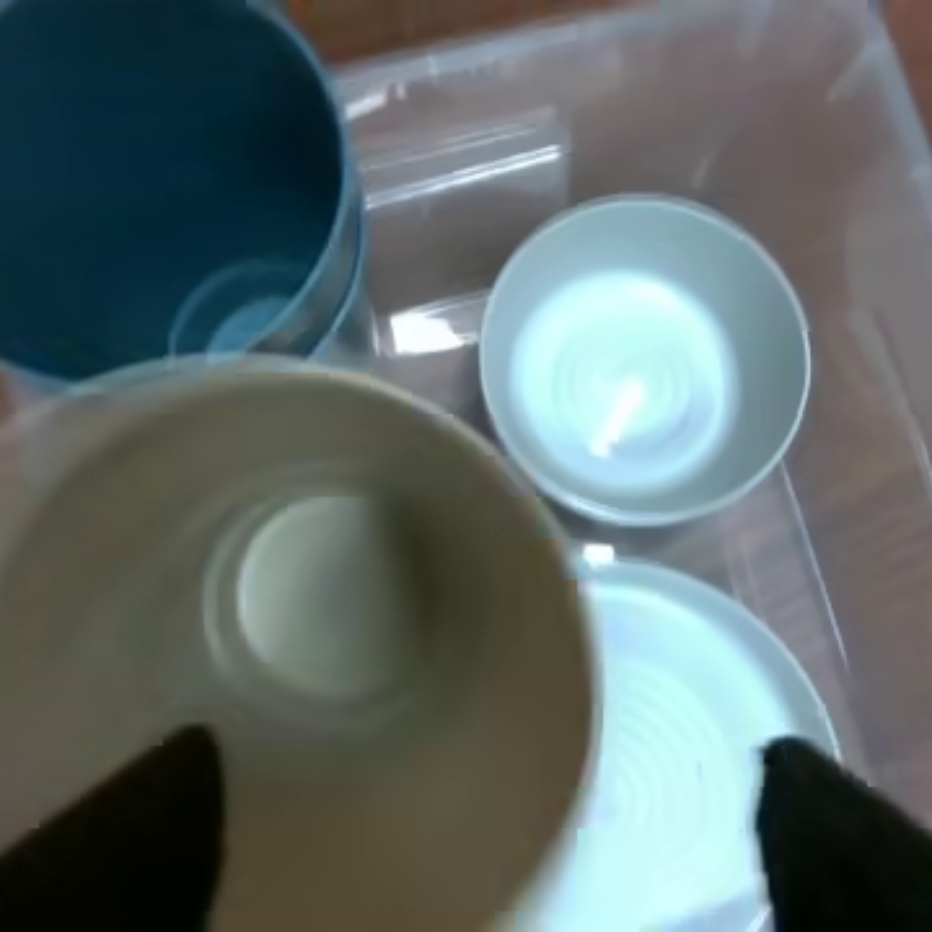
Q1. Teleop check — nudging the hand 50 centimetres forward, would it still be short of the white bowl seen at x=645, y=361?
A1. nope

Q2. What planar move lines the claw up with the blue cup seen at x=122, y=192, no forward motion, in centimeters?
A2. 9.8 centimetres left / 4.1 centimetres up

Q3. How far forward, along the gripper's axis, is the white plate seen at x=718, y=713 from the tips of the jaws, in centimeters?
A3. 18.9 centimetres

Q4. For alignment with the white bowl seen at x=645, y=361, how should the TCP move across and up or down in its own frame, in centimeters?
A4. 6.1 centimetres right / 4.1 centimetres down

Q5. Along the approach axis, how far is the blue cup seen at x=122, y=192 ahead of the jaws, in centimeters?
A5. 15.9 centimetres

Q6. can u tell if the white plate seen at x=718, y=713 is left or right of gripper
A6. right

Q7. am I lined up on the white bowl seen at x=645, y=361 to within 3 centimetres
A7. nope

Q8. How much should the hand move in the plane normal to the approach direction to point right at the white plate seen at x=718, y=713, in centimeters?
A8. 8.9 centimetres right / 16.4 centimetres down

